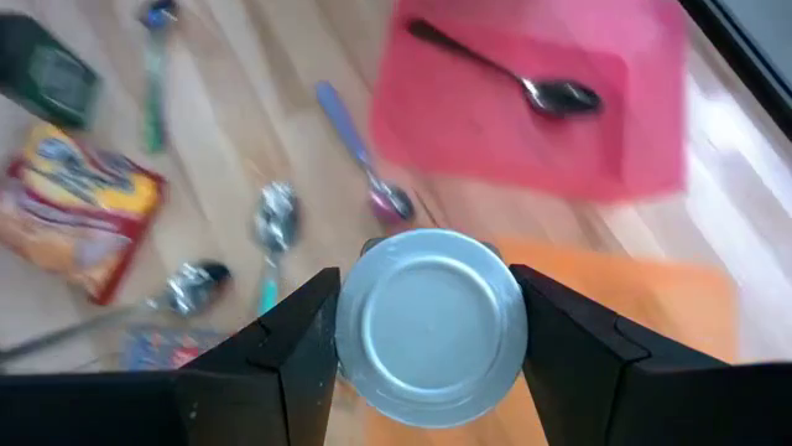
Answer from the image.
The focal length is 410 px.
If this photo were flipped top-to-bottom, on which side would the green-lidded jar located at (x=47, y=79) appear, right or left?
left
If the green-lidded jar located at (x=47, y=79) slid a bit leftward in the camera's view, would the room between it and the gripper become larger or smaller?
larger
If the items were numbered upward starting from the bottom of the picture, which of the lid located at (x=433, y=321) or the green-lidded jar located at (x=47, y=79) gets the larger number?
the green-lidded jar
